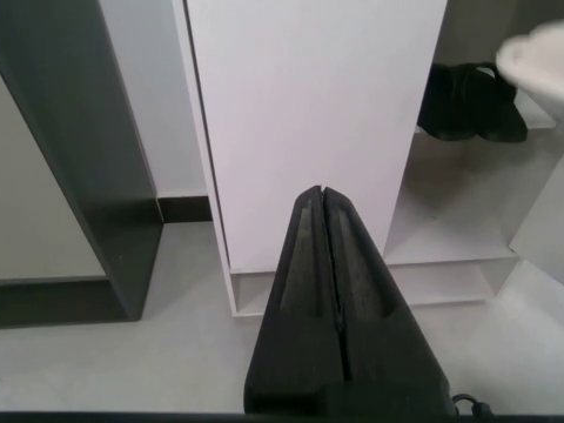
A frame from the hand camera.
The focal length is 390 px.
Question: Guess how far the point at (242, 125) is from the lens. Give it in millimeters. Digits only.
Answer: 413

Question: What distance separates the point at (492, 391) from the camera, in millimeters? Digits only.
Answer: 577

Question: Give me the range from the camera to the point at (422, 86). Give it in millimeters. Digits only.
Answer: 395

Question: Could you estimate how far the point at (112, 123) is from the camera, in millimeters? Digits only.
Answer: 589

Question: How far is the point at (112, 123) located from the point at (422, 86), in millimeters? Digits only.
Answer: 447

